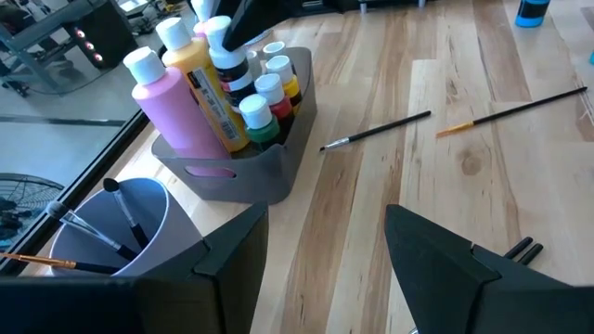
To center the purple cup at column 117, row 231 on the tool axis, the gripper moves 14.1 centimeters left and 6.0 centimeters down.
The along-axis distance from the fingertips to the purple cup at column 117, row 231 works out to 8.9 centimeters.
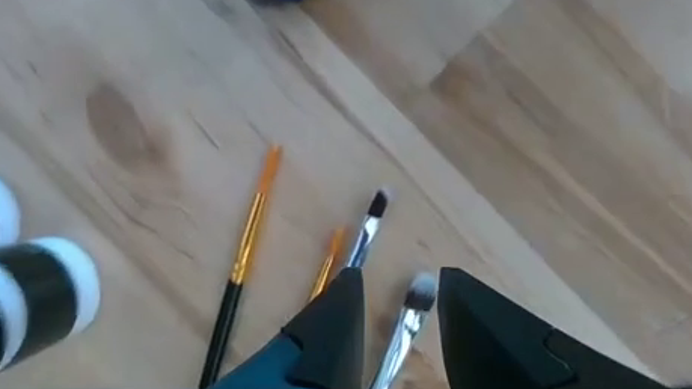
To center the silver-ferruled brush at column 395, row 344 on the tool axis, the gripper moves 0.1 centimeters left and 3.3 centimeters down.
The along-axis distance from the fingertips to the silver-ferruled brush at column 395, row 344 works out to 2.2 centimeters.
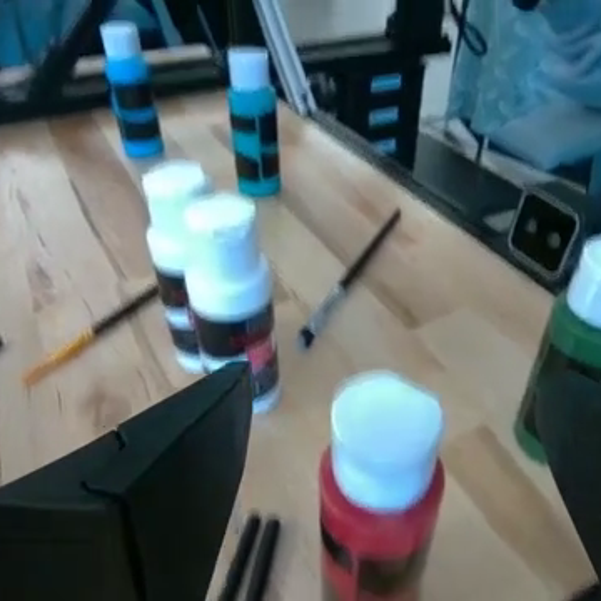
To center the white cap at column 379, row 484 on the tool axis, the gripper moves 0.3 centimeters left and 2.6 centimeters down.
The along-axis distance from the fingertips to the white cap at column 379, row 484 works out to 0.6 centimeters.
